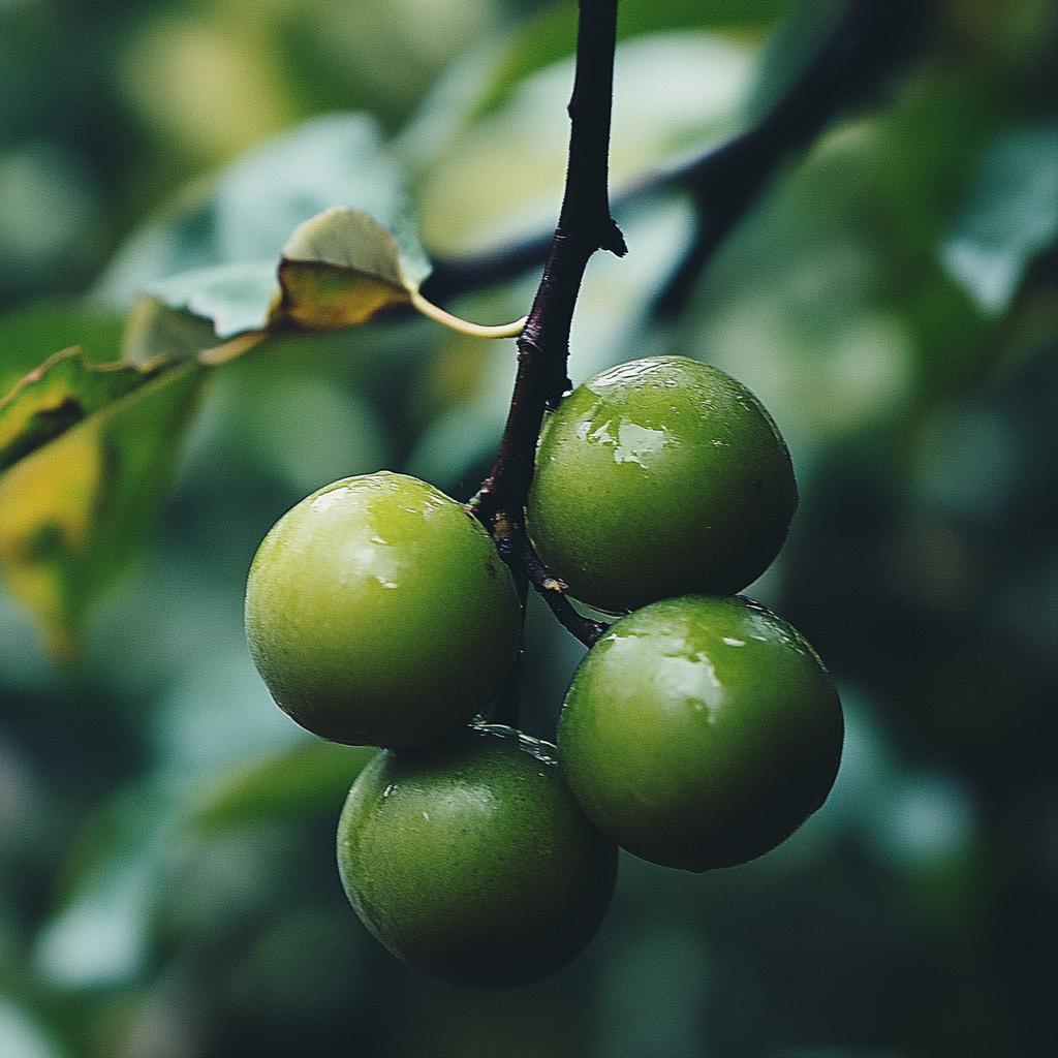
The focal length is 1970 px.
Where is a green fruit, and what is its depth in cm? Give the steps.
Pixel: (475, 860)
Opposite edges: (350, 791), (598, 925)
Size in the image = √((598 - 350)² + (925 - 791)²) = 282 px
Real size ≈ 2.8 cm
Depth = focal length × real size / size in the image = 1970 × 2.8 / 282 = 19.6 cm
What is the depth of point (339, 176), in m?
0.303
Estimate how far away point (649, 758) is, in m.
0.185
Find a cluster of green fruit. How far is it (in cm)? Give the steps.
Pixel: (630, 713)
Opposite edges: (347, 891), (775, 430)
Size in the image = √((775 - 347)² + (891 - 430)²) = 629 px
Real size ≈ 6.2 cm
Depth = focal length × real size / size in the image = 1970 × 6.2 / 629 = 19.4 cm
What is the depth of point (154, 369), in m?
0.251
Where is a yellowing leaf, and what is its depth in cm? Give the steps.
Pixel: (355, 276)
Opposite edges: (281, 261), (523, 318)
Size in the image = √((523 - 281)² + (318 - 261)²) = 249 px
Real size ≈ 2.9 cm
Depth = focal length × real size / size in the image = 1970 × 2.9 / 249 = 22.9 cm
